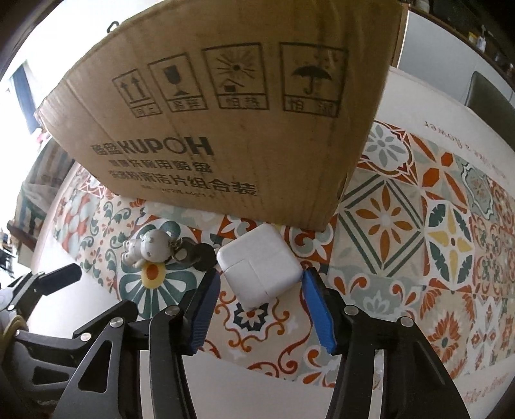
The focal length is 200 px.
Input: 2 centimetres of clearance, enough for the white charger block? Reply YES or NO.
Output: NO.
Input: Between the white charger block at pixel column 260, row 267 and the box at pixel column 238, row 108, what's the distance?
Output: 7.8 centimetres.
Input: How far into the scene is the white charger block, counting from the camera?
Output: 10.5 centimetres.
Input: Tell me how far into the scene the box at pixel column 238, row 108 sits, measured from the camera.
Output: 5.7 centimetres.
